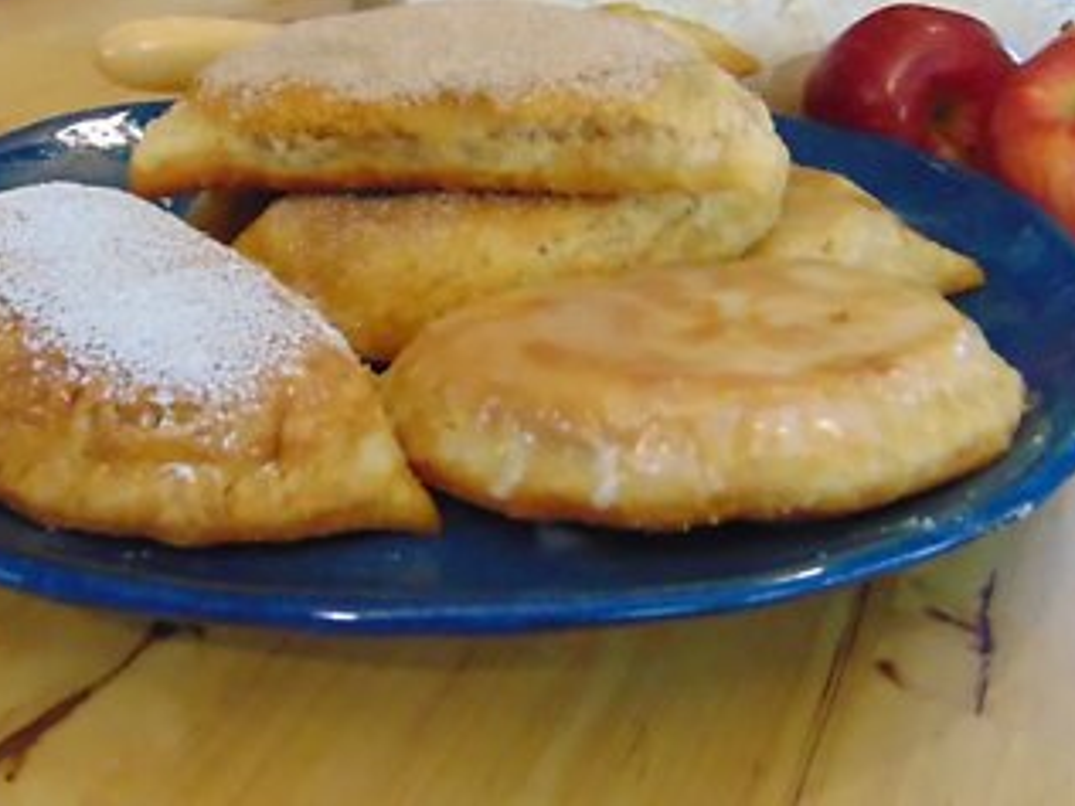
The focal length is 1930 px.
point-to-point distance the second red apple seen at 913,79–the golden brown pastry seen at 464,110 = 22.9 cm.
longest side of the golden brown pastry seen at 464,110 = 15.5 cm.
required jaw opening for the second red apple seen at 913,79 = 6.6 cm.
